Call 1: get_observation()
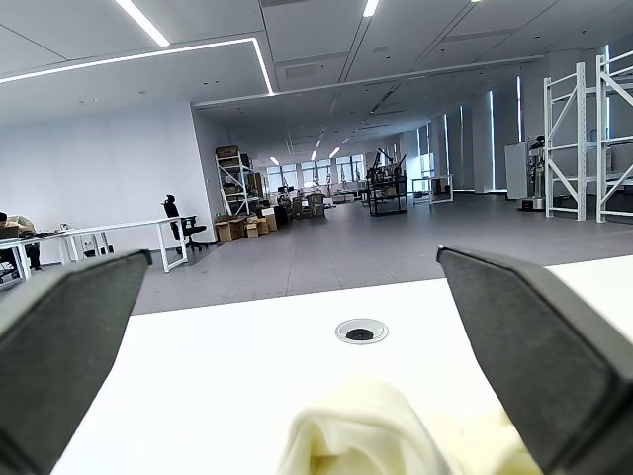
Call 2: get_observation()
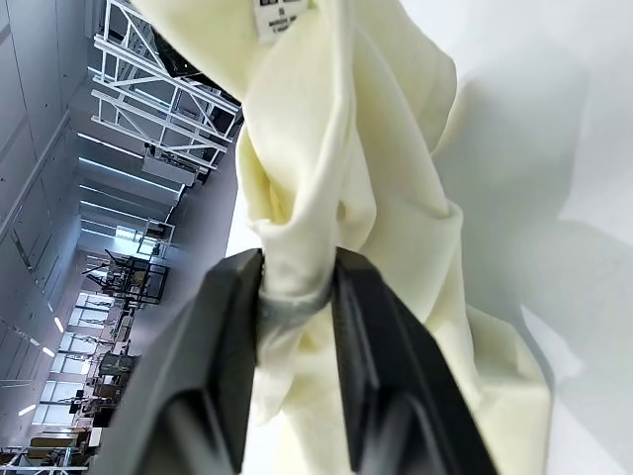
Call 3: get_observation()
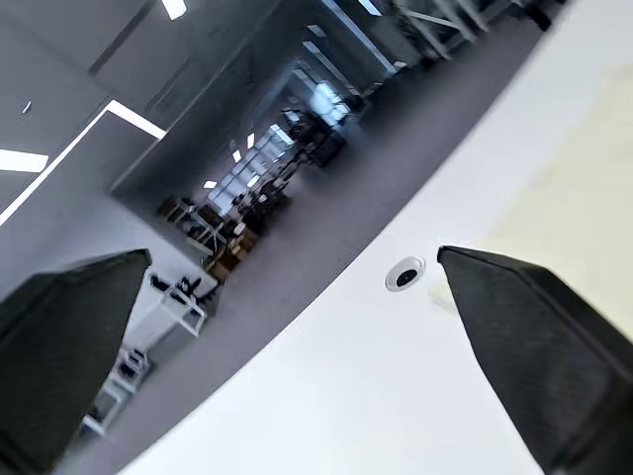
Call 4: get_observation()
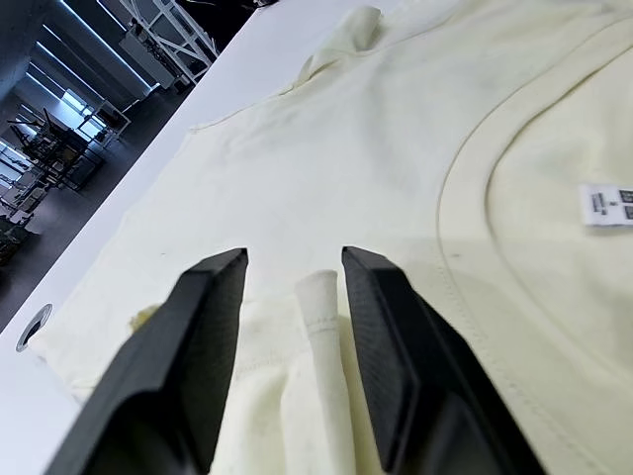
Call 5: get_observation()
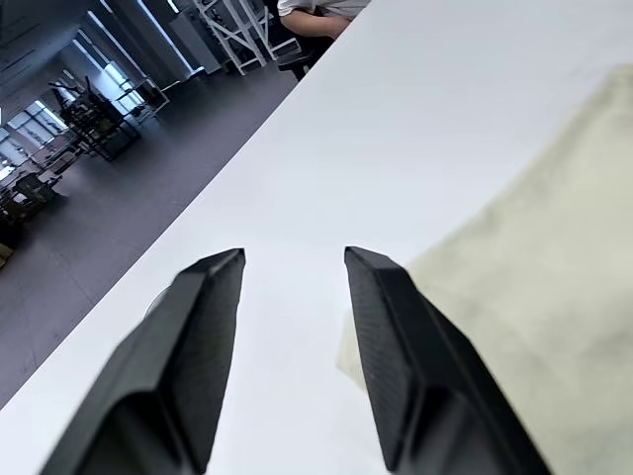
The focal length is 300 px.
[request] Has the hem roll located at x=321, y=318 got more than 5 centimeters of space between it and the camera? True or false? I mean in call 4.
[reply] True.
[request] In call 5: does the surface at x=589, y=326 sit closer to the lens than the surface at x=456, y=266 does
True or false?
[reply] True.
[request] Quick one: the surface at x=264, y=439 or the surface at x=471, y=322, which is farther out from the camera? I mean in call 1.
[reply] The surface at x=264, y=439 is more distant.
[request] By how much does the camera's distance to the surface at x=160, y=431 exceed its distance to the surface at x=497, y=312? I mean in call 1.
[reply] 18 centimeters farther.
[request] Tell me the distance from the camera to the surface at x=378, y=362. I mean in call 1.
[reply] The depth is 32 centimeters.
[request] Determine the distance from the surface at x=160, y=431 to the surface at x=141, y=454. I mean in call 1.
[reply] Roughly 2 centimeters.
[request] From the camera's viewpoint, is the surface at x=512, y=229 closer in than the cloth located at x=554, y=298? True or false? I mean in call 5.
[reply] False.
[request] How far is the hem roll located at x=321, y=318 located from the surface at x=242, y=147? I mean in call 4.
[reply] 28 centimeters or so.
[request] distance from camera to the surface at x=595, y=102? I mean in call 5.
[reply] It's 22 centimeters away.
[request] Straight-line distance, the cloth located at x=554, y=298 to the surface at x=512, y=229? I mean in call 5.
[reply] ~5 centimeters
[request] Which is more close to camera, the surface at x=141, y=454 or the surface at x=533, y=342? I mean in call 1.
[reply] The surface at x=533, y=342, I think.
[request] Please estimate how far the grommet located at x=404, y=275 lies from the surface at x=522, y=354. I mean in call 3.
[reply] Roughly 43 centimeters in a straight line.
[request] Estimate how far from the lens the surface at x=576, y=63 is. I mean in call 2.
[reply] 14 centimeters, roughly.
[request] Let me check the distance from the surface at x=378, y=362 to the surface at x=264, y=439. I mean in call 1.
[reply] I'd say 14 centimeters.
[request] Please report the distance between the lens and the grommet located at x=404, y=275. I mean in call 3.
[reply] Roughly 47 centimeters from the viewpoint.
